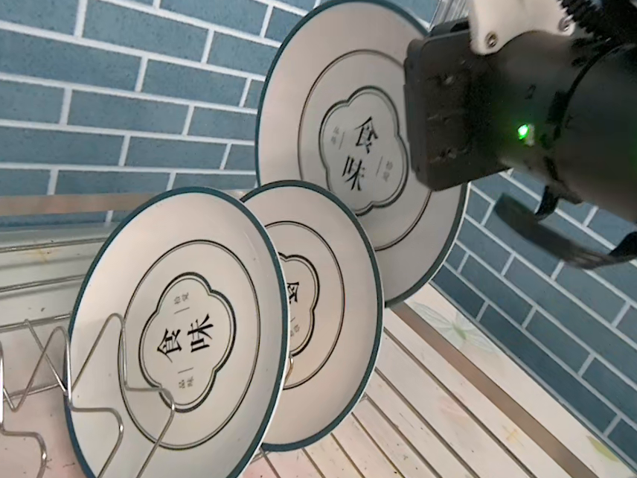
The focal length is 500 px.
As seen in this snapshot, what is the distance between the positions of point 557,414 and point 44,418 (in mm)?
512

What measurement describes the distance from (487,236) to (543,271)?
0.295 ft

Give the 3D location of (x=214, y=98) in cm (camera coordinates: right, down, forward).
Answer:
(-11.7, -15.1, 58.8)

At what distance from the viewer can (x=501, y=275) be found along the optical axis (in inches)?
27.34

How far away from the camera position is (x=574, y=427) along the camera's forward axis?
55.7 centimetres

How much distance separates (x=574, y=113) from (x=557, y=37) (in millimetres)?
39

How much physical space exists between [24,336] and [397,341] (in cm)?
35.4

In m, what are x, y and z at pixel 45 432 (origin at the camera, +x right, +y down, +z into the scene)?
(-0.175, 0.116, 0.354)

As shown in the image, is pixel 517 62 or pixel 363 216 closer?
pixel 517 62

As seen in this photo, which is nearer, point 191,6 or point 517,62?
point 517,62

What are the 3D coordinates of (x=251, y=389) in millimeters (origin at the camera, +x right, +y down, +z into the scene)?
(-35, 77, 287)

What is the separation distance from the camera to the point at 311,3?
1.939 feet

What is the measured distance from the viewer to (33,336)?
1.350 feet

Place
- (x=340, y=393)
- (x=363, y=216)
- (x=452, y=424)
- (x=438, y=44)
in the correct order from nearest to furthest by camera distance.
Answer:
(x=438, y=44) → (x=340, y=393) → (x=363, y=216) → (x=452, y=424)

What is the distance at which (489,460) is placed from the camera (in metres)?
0.466

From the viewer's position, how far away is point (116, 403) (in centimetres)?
34.1

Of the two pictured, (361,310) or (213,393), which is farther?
(361,310)

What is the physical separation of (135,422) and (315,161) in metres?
0.192

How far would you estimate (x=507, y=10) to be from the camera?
0.583 feet

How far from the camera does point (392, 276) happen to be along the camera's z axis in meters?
0.339

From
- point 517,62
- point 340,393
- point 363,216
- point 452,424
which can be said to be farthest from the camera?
point 452,424

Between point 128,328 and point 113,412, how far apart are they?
48 millimetres

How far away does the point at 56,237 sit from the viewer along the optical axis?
0.527 m
